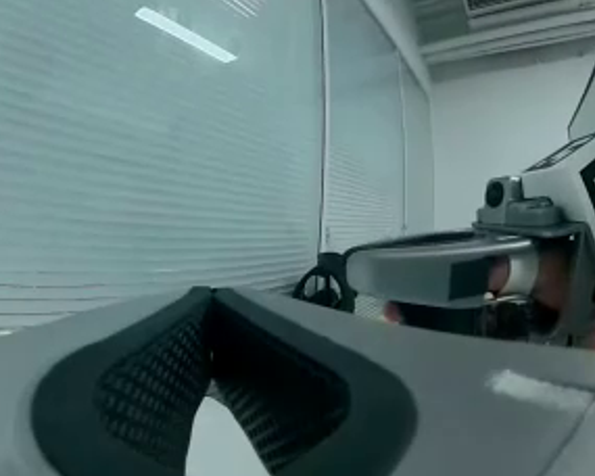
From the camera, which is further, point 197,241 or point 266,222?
point 266,222

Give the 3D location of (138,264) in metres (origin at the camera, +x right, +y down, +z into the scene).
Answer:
(-0.279, 0.059, 0.532)

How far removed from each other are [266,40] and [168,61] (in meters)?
0.38

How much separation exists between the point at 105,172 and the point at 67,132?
0.307 ft

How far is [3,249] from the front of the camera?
329 mm

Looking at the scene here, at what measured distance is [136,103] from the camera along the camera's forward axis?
0.48 meters

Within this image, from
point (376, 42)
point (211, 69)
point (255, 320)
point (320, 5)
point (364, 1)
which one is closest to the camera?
point (255, 320)

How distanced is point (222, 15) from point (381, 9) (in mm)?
1567

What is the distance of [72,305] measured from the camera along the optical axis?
43.4 centimetres

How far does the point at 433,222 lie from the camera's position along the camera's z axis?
2936mm

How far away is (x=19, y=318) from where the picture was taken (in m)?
0.36

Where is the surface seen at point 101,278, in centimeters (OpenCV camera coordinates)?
(-31.8, 8.5, 47.3)

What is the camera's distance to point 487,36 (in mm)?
2370

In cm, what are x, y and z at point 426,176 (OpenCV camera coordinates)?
(109.0, -46.6, 265.7)

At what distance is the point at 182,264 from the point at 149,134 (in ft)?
0.89

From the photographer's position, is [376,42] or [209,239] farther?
[376,42]

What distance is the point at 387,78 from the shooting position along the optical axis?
5.729 ft

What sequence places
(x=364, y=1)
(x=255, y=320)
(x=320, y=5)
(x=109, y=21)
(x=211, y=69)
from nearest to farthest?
(x=255, y=320) → (x=109, y=21) → (x=211, y=69) → (x=320, y=5) → (x=364, y=1)

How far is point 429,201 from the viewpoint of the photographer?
271.8 cm

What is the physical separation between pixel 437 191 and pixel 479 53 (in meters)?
1.34

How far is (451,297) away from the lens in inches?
6.73

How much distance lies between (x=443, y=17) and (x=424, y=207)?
1.96 meters

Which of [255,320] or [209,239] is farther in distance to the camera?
[209,239]
